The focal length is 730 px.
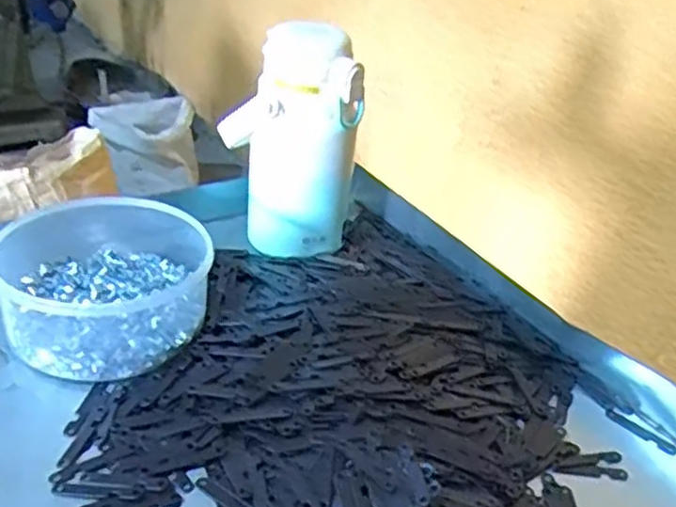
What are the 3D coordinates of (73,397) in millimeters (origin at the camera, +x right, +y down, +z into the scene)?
(-175, 95, 495)

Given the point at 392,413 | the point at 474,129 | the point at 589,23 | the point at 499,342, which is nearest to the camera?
the point at 392,413

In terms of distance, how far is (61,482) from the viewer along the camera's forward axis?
0.435 m

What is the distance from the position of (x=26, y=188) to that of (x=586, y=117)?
102.5cm

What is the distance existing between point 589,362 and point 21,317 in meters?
0.415

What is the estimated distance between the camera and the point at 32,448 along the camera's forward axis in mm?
456

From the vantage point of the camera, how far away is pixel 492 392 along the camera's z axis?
1.699ft

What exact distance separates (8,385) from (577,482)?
38.2 centimetres

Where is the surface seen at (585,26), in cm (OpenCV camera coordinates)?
(46.1, -42.3, 134.6)

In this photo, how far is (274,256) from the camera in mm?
656

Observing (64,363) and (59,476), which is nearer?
(59,476)

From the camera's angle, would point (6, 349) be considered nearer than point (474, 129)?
Yes

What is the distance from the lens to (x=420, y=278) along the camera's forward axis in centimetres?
62.7

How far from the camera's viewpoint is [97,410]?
48.5 cm

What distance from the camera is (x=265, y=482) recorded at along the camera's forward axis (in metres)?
0.436

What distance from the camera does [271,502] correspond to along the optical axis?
1.384ft

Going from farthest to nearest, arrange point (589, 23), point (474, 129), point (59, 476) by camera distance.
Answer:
point (474, 129)
point (589, 23)
point (59, 476)

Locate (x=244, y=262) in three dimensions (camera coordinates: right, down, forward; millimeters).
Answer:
(-81, 8, 645)

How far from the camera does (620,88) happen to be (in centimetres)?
131.2

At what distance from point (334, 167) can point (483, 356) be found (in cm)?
20.0

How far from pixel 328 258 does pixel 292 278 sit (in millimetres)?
50

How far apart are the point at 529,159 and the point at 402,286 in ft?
3.435
